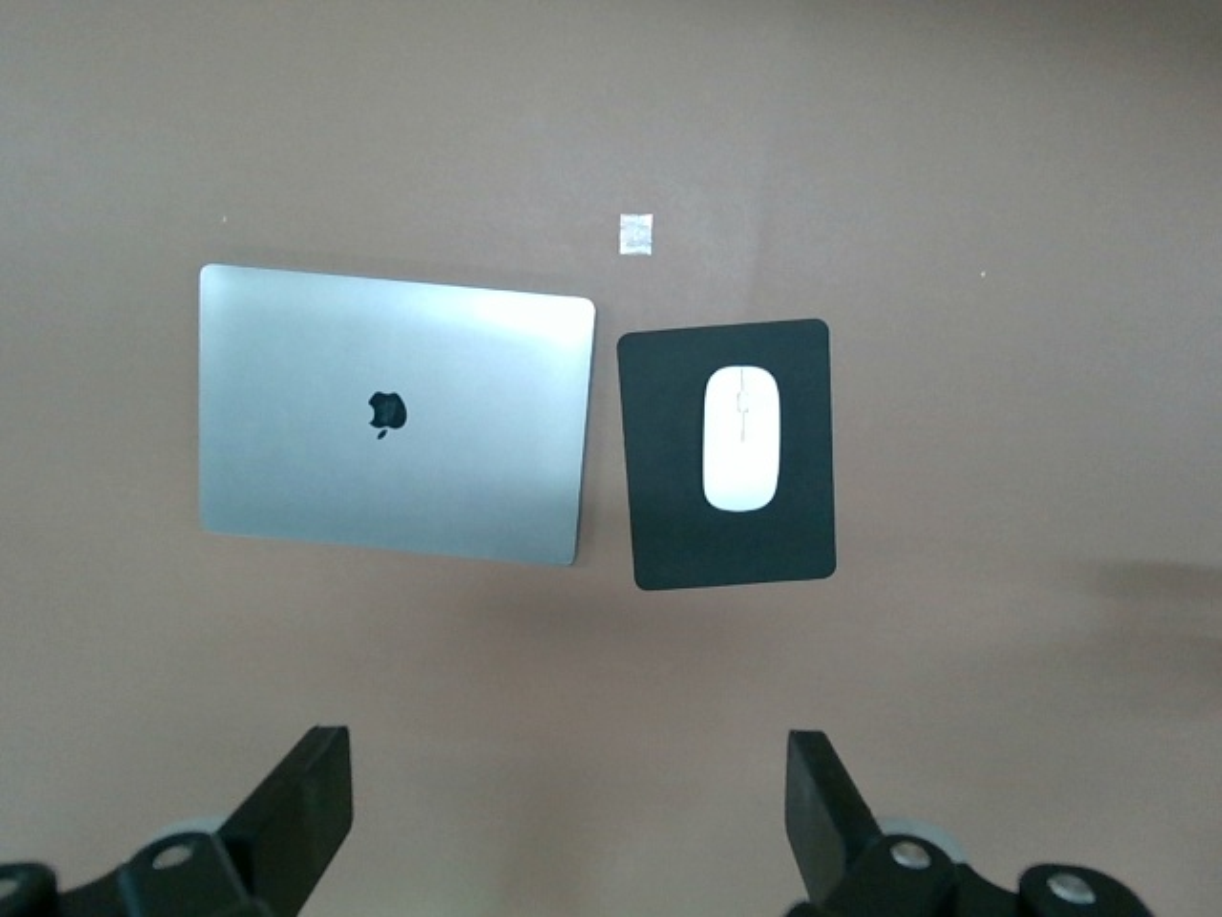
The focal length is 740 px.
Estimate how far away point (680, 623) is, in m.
0.61
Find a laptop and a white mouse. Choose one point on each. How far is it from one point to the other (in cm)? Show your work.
Laptop: at (401, 415), depth ≈ 57.4 cm
White mouse: at (739, 392), depth ≈ 57.4 cm
Difference in the image plane ≈ 26.3 cm
Depth difference = 57.4 − 57.4 = 0.0 cm
Distance = √(difference in the image plane² + depth difference²) = √(26.3² + 0.0²) = 26.3 cm
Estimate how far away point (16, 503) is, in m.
0.60
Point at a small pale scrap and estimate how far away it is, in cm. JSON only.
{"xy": [634, 224], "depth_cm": 55.8}
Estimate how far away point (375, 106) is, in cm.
54.8
